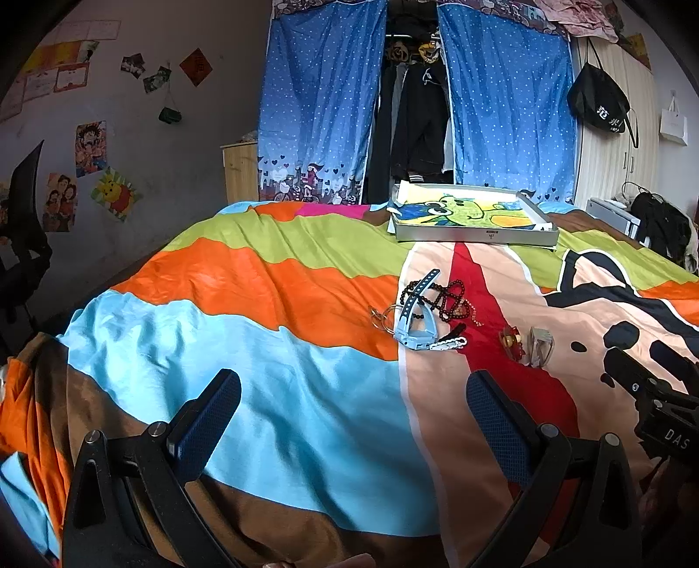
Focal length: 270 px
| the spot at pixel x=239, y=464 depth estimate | 165 millimetres |
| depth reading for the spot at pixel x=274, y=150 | 1203 millimetres |
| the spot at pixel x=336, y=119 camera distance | 1059 millimetres |
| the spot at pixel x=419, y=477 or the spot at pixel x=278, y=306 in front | The spot at pixel x=419, y=477 |
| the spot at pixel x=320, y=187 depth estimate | 1260 millimetres |
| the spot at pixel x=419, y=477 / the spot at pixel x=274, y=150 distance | 1433 millimetres |
